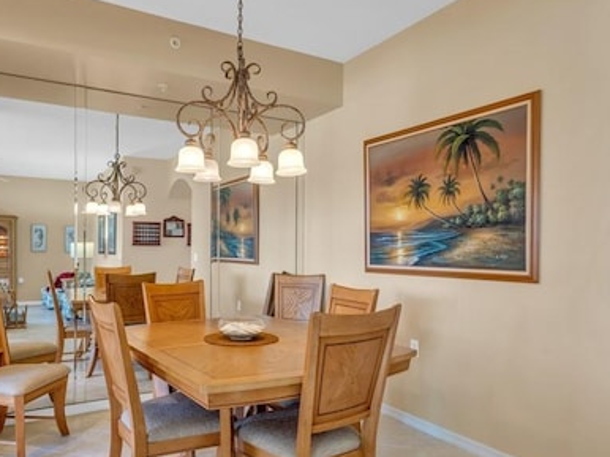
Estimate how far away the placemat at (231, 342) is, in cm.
240.2
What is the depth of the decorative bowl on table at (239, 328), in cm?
239.8
